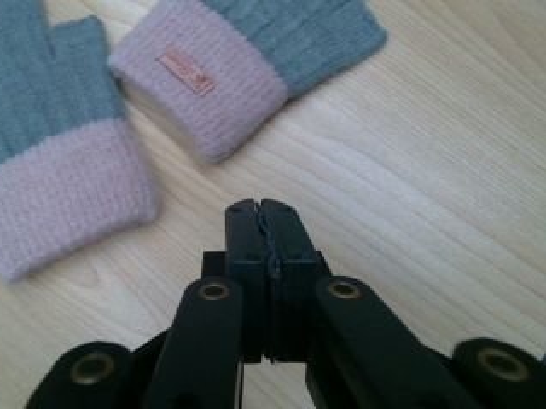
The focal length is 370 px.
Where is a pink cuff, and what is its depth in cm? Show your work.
Position in the image: (188, 60)
Opposite edges: (164, 112), (240, 33)
Size in pixels = sqrt((240 - 164)**2 + (112 - 33)**2) = 110 px
Real size ~ 5.8 cm
Depth = focal length * real size / size in pixels = 370 * 5.8 / 110 = 19.5 cm
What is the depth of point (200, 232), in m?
0.177
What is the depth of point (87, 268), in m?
0.175
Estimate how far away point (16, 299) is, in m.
0.174
